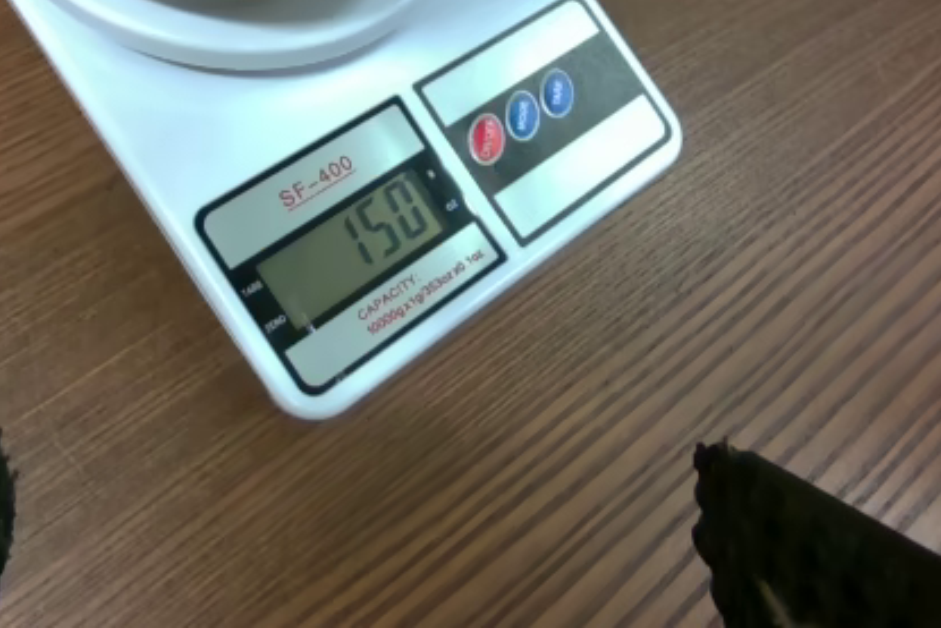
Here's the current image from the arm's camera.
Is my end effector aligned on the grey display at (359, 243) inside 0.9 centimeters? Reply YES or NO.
NO
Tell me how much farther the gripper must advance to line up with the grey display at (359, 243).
Looks like 10 centimeters.
